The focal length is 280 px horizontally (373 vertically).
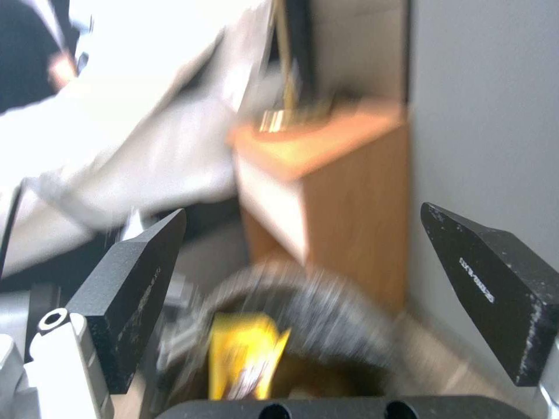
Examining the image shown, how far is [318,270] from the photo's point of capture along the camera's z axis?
0.595 meters

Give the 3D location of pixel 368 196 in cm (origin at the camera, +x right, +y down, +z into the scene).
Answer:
(19.2, -2.0, 61.8)

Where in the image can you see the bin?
(308, 308)

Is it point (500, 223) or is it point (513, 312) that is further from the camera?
point (500, 223)

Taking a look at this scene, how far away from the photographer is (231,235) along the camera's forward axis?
104.5 cm

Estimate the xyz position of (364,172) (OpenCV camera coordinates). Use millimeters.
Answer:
(176, -58, 594)

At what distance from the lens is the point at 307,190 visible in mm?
524

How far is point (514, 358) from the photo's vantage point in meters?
0.077

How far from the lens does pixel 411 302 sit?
823mm

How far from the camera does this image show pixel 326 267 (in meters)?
0.606

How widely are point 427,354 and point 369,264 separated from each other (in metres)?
0.251

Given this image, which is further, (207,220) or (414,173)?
(207,220)

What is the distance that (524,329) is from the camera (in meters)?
0.074

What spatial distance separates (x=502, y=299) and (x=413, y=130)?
2.127ft

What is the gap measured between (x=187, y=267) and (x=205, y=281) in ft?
0.248

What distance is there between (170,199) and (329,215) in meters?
0.566

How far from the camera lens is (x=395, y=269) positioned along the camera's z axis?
74.9 cm
